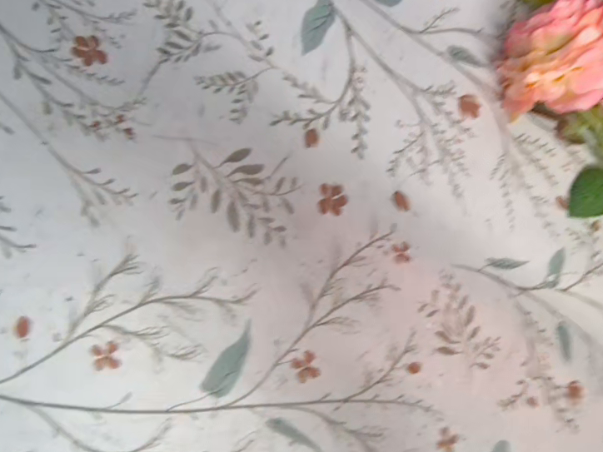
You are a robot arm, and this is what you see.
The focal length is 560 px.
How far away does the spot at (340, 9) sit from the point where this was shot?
31.1 centimetres
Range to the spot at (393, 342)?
27.9 centimetres
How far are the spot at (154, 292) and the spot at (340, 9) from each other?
17.3 centimetres
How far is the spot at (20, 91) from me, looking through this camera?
25.4 centimetres
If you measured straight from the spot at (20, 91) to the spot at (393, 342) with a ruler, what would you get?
20.0 centimetres
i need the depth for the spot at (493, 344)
29.6 centimetres
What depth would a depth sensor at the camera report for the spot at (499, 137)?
32.6 centimetres
